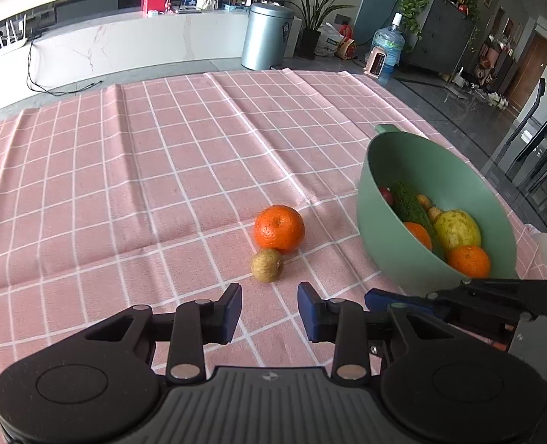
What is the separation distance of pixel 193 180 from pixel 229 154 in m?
0.06

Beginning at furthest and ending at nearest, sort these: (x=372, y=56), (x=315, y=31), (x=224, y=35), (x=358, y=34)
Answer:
(x=358, y=34), (x=372, y=56), (x=315, y=31), (x=224, y=35)

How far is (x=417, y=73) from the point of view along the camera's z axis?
2.51 m

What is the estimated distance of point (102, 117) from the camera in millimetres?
327

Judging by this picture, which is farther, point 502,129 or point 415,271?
point 502,129

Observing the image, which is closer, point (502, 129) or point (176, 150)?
point (176, 150)

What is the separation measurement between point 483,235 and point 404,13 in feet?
8.81

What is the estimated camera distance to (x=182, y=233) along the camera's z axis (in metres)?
0.24

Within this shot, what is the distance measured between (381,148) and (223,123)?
0.680ft

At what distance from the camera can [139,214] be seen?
0.24 meters

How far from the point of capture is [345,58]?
2019 millimetres

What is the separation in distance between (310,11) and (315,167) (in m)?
1.93

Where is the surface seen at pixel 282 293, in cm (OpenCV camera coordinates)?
(0.7, 5.9, 22.8)

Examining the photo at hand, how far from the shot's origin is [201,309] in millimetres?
101

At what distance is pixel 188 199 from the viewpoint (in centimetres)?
26.6

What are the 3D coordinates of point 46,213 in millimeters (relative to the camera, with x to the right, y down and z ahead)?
(-228, -9, 219)

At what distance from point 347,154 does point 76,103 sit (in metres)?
0.42

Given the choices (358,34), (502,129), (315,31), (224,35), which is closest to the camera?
(224,35)

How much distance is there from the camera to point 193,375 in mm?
57

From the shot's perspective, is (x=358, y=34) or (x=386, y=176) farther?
(x=358, y=34)

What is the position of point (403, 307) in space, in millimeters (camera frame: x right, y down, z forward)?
(48, 31, 93)

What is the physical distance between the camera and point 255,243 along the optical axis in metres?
0.25

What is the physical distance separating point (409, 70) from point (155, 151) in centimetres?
307.8
